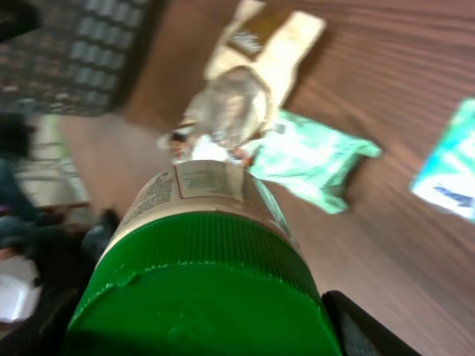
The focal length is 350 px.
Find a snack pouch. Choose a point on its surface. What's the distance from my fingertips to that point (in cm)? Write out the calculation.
Where the fingertips would meet: pixel (211, 309), depth ≈ 9.5 cm
Snack pouch: pixel (308, 156), depth ≈ 32.1 cm
Ahead = object depth - fingertip depth = 32.1 - 9.5 = 22.6 cm
Right of the fingertips ≈ 9.0 cm
Down from the fingertips ≈ -6.0 cm
Straight-line distance = √(ahead² + right² + down²) = √(22.6² + 9.0² + (-6.0)²) = 25.1 cm
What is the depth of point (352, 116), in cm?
31.7
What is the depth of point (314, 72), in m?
0.349
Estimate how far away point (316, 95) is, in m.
0.346
